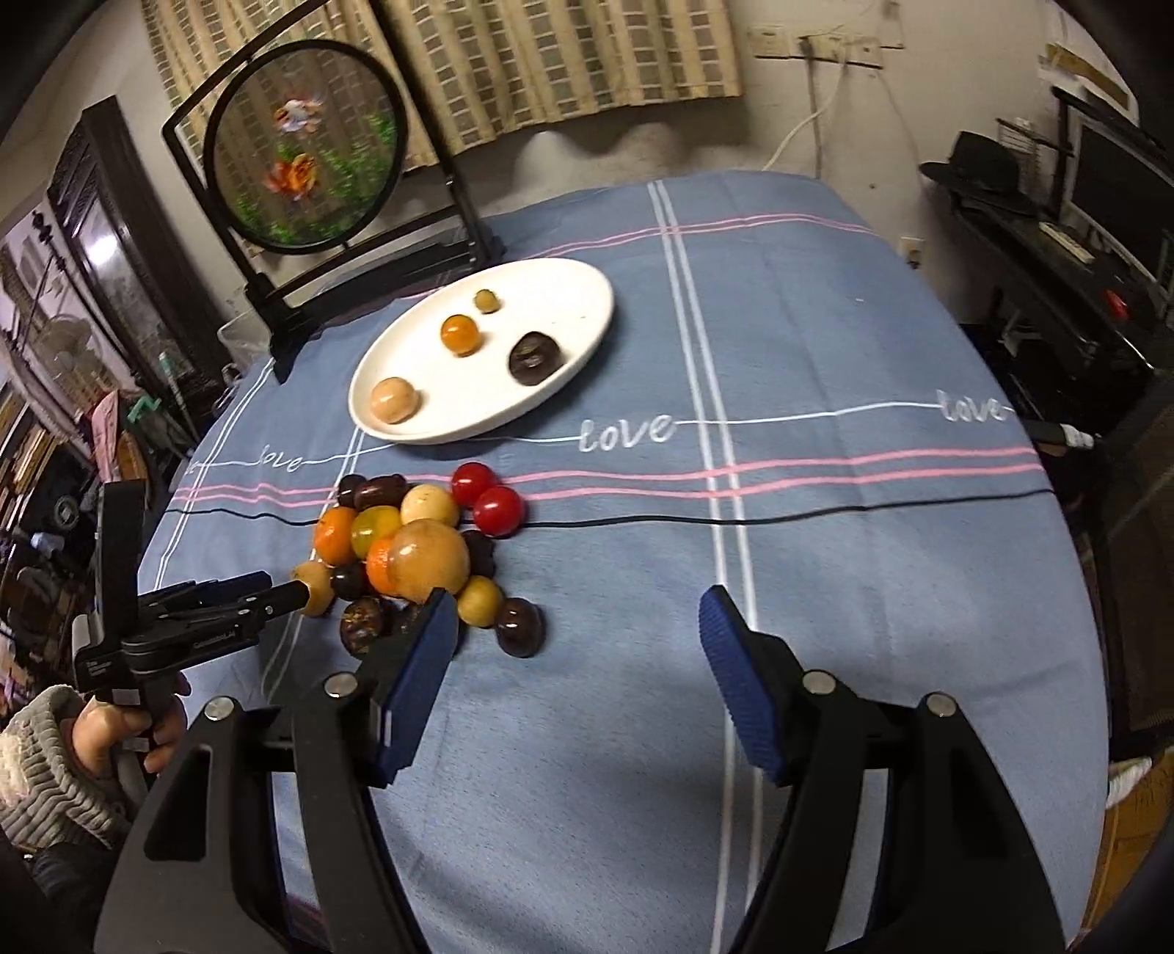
When the dark fruit seen at x=519, y=627 is moved to the black stand seen at x=475, y=249, is the motion up or down in the image?
(A) up
(B) down
Answer: A
Depth from the camera, the black stand seen at x=475, y=249 as reference: is the dark fruit seen at x=519, y=627 farther or closer?
(A) farther
(B) closer
Answer: B
Thinking about the white oval plate seen at x=564, y=299, would the dark fruit seen at x=519, y=627 need to go farther away from the camera or closer to the camera to end up in the same spot?
(A) farther
(B) closer
Answer: A
Up or down in the image: which way must the white oval plate seen at x=564, y=299 move to reach the dark fruit seen at x=519, y=627?
(A) down
(B) up
Answer: A
Does the dark fruit seen at x=519, y=627 measure wider than 4 centimeters?
(A) No
(B) Yes
Answer: A
